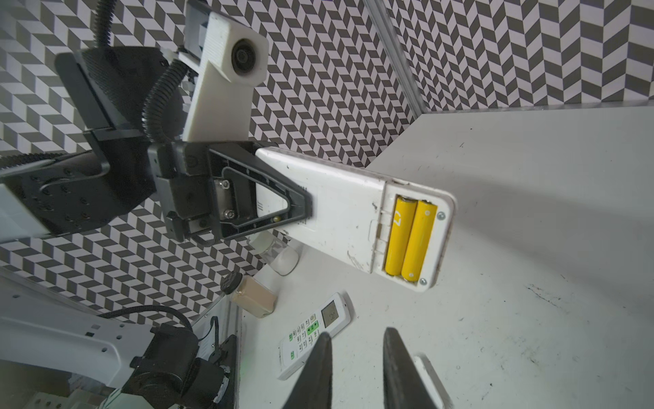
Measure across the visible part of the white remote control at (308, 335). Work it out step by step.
True size ≈ 13.7 cm
Endpoints: (280, 362), (345, 303)
Size in the image = √((345 − 280)² + (362 − 303)²) = 88 px
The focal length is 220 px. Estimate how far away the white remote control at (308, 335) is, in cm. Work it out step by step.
Distance = focal length × true size ÷ size in the image = 220 × 13.7 ÷ 88 = 34.2 cm
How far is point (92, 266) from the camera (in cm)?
53.8
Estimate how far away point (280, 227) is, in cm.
16.1
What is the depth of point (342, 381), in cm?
28.8
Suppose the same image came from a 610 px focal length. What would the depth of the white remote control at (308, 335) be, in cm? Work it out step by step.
Distance = focal length × true size ÷ size in the image = 610 × 13.7 ÷ 88 = 95.0 cm
